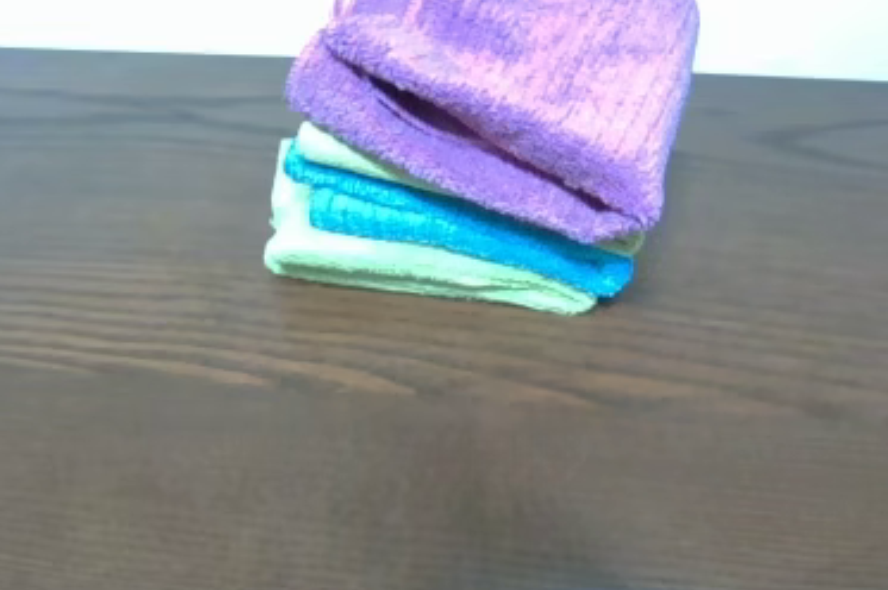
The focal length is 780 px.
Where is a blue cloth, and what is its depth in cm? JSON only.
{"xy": [372, 208], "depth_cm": 33.6}
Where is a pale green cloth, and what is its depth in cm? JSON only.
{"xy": [308, 253], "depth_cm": 34.8}
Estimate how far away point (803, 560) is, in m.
0.266
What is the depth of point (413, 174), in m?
0.315
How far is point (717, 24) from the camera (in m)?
0.548
